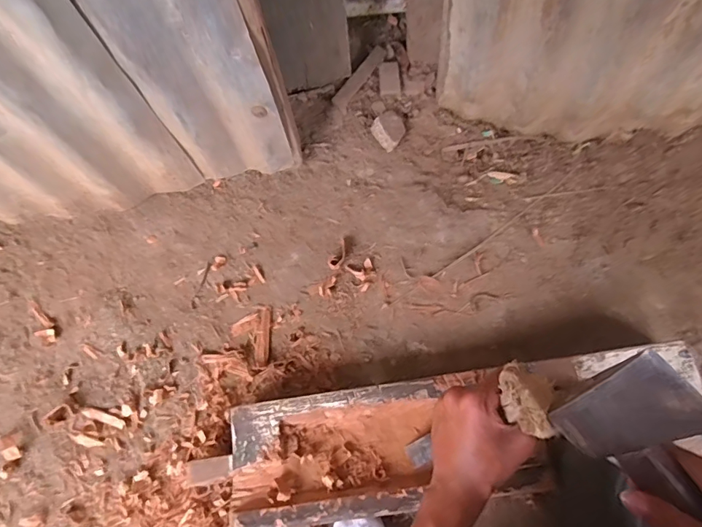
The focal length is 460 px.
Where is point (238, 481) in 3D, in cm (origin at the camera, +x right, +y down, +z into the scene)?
(-13.0, 25.3, 53.2)

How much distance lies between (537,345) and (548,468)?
15.8 centimetres

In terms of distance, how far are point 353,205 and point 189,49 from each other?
0.30 m

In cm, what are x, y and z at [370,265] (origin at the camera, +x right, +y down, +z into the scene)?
(2.8, 0.3, 63.5)

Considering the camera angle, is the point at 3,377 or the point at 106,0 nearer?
the point at 106,0

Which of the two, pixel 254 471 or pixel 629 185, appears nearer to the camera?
pixel 254 471

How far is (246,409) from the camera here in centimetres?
53.3

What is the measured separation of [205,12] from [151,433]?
0.49m

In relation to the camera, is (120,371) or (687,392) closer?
(687,392)

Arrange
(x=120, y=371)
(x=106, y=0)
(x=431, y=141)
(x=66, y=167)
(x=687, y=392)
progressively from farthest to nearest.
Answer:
(x=431, y=141)
(x=120, y=371)
(x=66, y=167)
(x=106, y=0)
(x=687, y=392)

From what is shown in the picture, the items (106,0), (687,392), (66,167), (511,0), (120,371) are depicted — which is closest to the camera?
(687,392)

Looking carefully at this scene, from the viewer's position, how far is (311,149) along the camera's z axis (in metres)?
0.70

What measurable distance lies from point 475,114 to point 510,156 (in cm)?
8.4

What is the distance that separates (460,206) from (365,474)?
38.7cm

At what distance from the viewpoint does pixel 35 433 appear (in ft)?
1.97

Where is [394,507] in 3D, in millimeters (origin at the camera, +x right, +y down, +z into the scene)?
(48, 265, 494)

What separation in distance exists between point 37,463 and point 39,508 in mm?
53

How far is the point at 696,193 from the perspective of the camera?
63.5 centimetres

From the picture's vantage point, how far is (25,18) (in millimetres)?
380

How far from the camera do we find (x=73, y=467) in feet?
1.93

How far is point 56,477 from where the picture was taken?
1.918 ft

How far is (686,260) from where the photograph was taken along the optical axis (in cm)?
61.3

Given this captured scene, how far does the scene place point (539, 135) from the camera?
2.296ft
